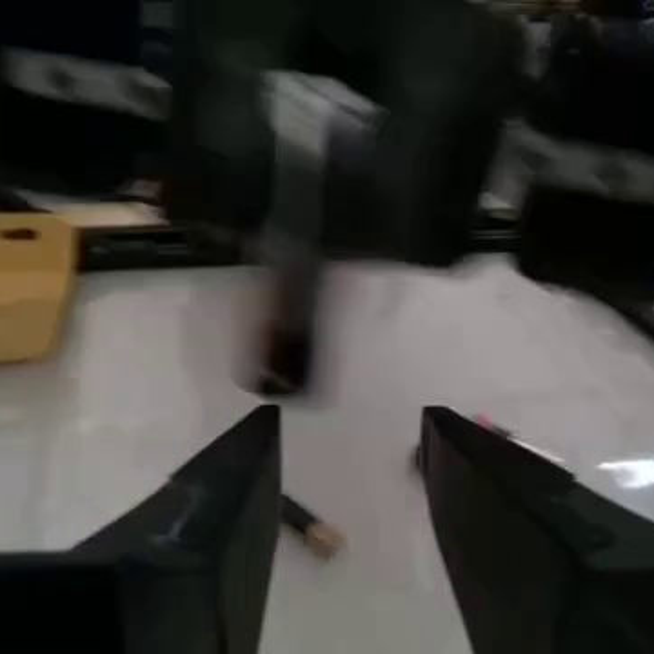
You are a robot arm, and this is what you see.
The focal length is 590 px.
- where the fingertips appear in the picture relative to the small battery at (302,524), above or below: above
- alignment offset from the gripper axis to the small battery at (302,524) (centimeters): left: 0.6, then down: 15.9
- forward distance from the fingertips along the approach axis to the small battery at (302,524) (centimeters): 17.2
